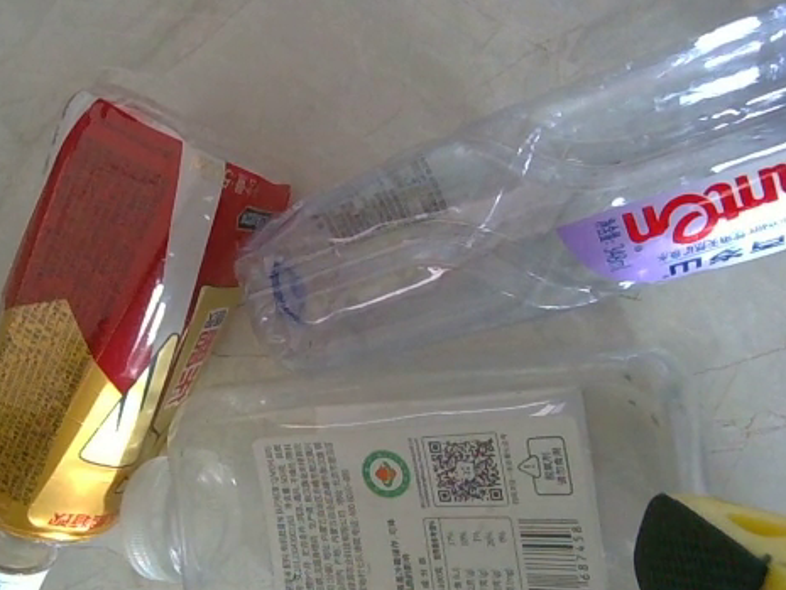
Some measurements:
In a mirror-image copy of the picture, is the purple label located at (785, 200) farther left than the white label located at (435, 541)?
Yes
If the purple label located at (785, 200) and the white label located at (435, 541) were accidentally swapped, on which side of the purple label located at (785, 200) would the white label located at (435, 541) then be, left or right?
Right
